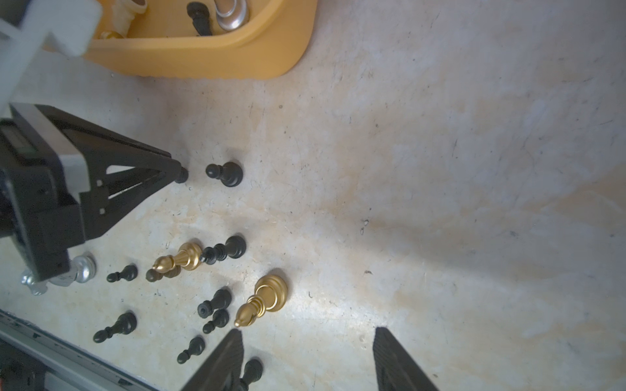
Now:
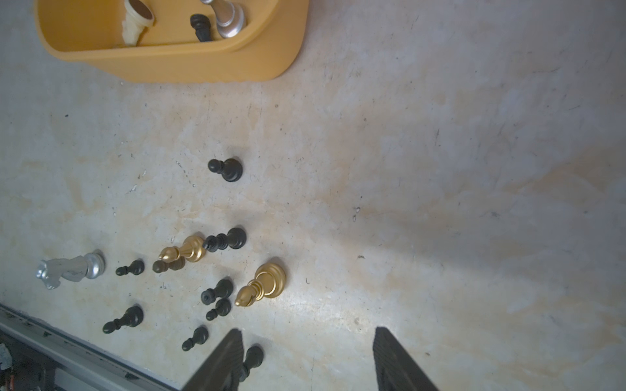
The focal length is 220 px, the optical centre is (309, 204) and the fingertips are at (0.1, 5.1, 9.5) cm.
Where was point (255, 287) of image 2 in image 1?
[255, 303]
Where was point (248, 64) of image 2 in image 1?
[252, 61]
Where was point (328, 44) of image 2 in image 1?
[338, 41]
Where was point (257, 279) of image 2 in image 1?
[257, 294]
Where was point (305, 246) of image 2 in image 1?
[308, 258]
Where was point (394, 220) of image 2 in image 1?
[405, 235]
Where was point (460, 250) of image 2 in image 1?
[474, 270]
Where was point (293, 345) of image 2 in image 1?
[294, 360]
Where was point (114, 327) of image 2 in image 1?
[106, 335]
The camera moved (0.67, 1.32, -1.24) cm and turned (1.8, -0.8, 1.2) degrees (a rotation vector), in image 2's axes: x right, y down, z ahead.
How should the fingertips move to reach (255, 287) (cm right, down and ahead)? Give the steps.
In image 1: (255, 303)
Lens distortion: small
Corrected for the turn = (255, 303) rotated by (-1.8, 0.8, -1.2) degrees = (260, 312)
Shift in y = 312 - 287 = 25 px
Pixels from centre = 312 - 204 = 108 px
Depth = (focal length * move down - pixels from centre * move ahead) / shift = (220 * 1.32 - 108 * (-1.24)) / 25 = (290.4 - (-133.92)) / 25 = 424.32 / 25 = 17.0 cm
Right of the camera ≈ -4.2 cm
Down from the camera ≈ 6.0 cm
From the fingertips = (right, down, depth) - fingertips = (-4.2, 6.0, 17.0) - (0.1, 5.1, 9.5) = (-4.3, 0.9, 7.5) cm
Would closing now pinch that exact spot? no
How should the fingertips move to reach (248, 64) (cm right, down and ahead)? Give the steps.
In image 1: (252, 61)
Lens distortion: small
Corrected for the turn = (252, 61) rotated by (-1.8, 0.8, -1.2) degrees = (254, 72)
Shift in y = 72 - 64 = 8 px, too small to triangulate
Depth ≈ 16.6 cm
Right of the camera ≈ -4.6 cm
Down from the camera ≈ -9.9 cm
From the fingertips = (right, down, depth) - fingertips = (-4.6, -9.9, 16.6) - (0.1, 5.1, 9.5) = (-4.7, -15.0, 7.1) cm
Would closing now pinch that exact spot? no
